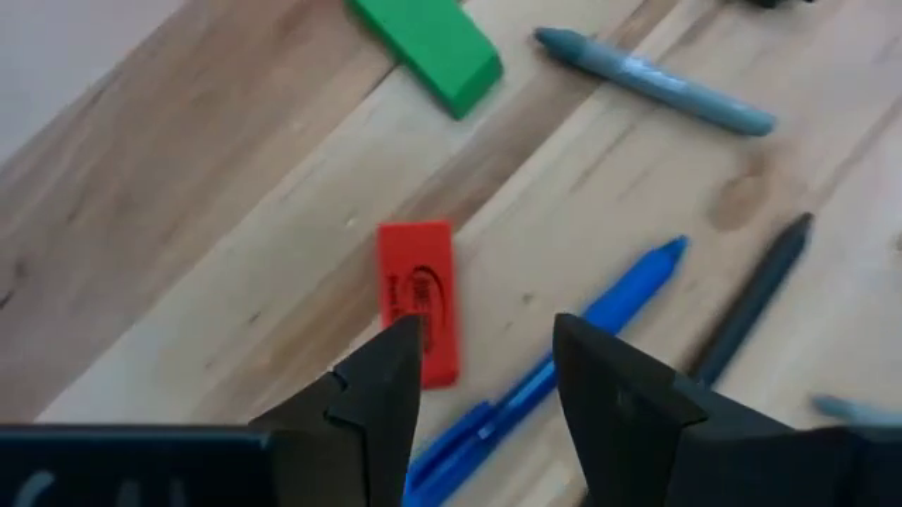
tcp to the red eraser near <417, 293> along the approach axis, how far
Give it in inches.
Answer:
approx. 0.8 in
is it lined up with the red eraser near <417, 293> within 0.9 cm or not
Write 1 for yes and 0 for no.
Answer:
0
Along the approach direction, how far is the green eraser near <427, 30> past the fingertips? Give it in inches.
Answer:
approx. 1.5 in
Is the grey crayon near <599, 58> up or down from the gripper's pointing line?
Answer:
up
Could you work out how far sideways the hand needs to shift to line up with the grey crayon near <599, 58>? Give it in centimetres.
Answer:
right: 3.3 cm
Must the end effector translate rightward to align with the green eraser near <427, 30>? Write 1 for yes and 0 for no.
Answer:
0
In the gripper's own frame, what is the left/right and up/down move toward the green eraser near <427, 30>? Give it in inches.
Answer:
left: 0.7 in / up: 2.8 in
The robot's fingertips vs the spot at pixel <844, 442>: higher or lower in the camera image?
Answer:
higher
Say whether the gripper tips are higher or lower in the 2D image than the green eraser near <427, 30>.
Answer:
lower
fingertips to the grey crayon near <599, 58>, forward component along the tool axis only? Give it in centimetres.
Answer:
approx. 5.0 cm
